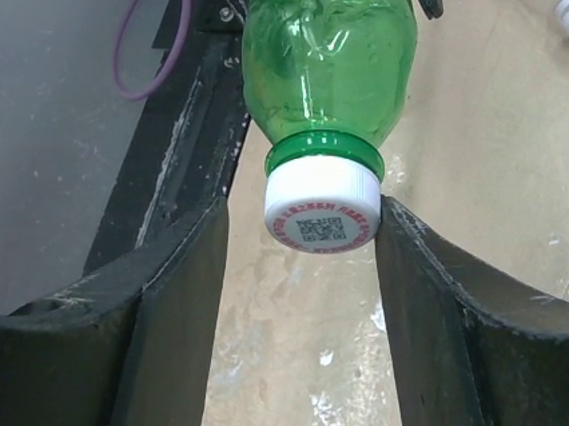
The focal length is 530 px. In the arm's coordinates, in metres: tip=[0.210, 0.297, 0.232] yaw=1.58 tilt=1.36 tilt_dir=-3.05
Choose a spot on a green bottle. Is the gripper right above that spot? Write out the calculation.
Green bottle: pixel (329, 40)
Going straight down, the gripper lands at: (298, 208)
Error right in the image ≈ 0.016 m
Error up in the image ≈ 0.040 m
Image right, in the arm's axes = (cos(yaw), sin(yaw)) = (cos(1.58), sin(1.58)) = (-0.009, 1.000)
Image up, in the arm's axes = (-sin(yaw), cos(yaw)) = (-1.000, -0.009)
Move = error right · image right + error up · image up = 0.016 · (-0.009, 1.000) + 0.040 · (-1.000, -0.009) = (-0.040, 0.016) m
Goal = tip + move = (0.210, 0.297) + (-0.040, 0.016) = (0.170, 0.313) m
Length of the move = √((-0.040)² + 0.016²) = 0.043 m
Lined up (within 0.02 m)? 0.043 ≥ 0.02, so no
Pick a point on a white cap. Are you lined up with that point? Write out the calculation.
White cap: pixel (323, 198)
Going straight down, the gripper lands at: (298, 208)
Error right in the image ≈ 0.015 m
Error up in the image ≈ -0.006 m
Image right, in the arm's axes = (cos(yaw), sin(yaw)) = (cos(1.58), sin(1.58)) = (-0.009, 1.000)
Image up, in the arm's axes = (-sin(yaw), cos(yaw)) = (-1.000, -0.009)
Move = error right · image right + error up · image up = 0.015 · (-0.009, 1.000) + (-0.006) · (-1.000, -0.009) = (0.006, 0.015) m
Goal = tip + move = (0.210, 0.297) + (0.006, 0.015) = (0.216, 0.312) m
Length of the move = √(0.006² + 0.015²) = 0.016 m
Lined up (within 0.02 m)? 0.016 < 0.02, so yes
